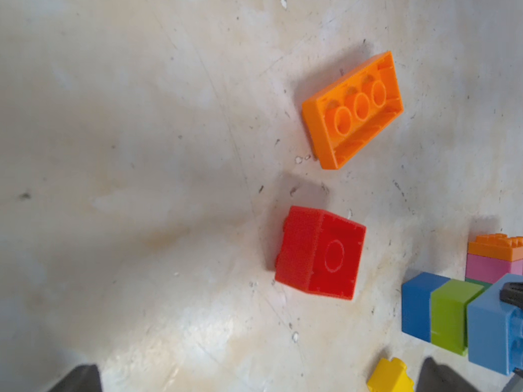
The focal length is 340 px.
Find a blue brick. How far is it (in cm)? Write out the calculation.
Pixel: (423, 284)
Edge pixels: (410, 334), (428, 273)
Apparent size = √((428 − 410)² + (334 − 273)²) = 64 px
True size ≈ 3.9 cm
Depth = focal length × true size / apparent size = 340 × 3.9 / 64 = 20.7 cm
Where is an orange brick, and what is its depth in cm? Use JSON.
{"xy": [349, 112], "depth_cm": 15.7}
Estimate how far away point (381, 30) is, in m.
0.190
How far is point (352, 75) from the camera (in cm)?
15.5
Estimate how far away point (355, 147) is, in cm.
16.2
